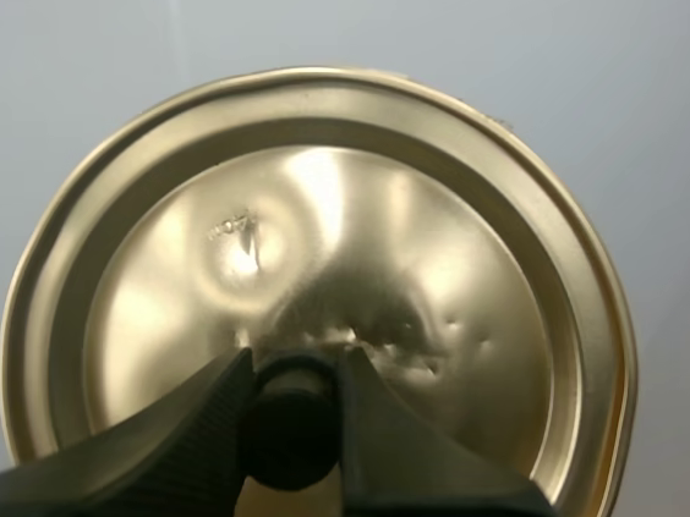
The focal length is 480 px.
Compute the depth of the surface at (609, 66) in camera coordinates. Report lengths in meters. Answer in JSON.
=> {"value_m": 0.407}
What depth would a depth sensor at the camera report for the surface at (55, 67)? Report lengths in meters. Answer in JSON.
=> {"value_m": 0.446}
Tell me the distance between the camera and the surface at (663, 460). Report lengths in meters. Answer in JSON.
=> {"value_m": 0.496}
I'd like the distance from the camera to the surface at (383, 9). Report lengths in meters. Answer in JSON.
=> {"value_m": 0.420}
